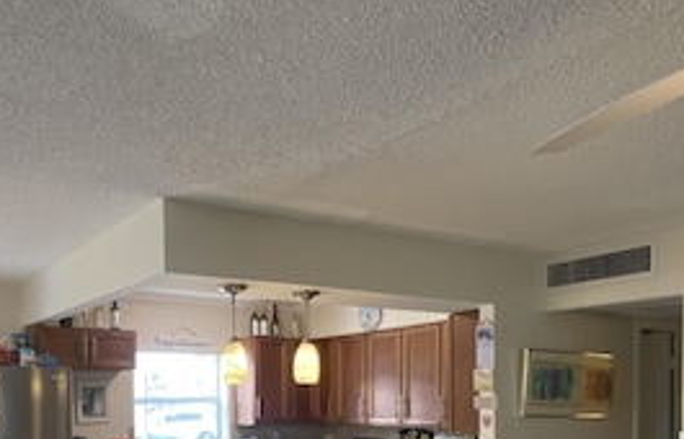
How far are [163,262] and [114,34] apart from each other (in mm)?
1542

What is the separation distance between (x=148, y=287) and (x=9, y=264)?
1707 mm

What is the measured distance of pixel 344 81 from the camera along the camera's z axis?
6.89 feet

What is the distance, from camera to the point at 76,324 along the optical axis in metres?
5.38

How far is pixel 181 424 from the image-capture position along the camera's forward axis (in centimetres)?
605

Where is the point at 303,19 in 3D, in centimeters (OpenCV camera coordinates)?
(-11, -46, 174)

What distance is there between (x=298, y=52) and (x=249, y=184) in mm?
1191

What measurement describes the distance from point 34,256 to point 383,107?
2.99 metres

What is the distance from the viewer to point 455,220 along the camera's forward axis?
3900mm

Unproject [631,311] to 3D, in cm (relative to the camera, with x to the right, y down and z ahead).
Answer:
(198, 69, 518)

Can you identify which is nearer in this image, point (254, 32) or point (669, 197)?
point (254, 32)

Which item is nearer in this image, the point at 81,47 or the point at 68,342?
the point at 81,47

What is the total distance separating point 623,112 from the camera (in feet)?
5.37

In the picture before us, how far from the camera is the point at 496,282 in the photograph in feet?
15.3

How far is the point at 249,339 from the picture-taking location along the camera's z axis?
244 inches

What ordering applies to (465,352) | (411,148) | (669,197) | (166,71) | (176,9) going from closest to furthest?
(176,9) → (166,71) → (411,148) → (669,197) → (465,352)

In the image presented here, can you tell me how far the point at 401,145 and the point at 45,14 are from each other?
1.41 meters

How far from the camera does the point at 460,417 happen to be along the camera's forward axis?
15.9 ft

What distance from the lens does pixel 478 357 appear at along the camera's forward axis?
15.2ft

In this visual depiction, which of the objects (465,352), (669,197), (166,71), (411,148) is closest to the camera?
(166,71)

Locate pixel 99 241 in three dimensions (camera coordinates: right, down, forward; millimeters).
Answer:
(-1412, 132, 3860)

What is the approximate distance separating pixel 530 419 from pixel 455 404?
50 cm

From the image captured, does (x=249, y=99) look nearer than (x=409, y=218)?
Yes
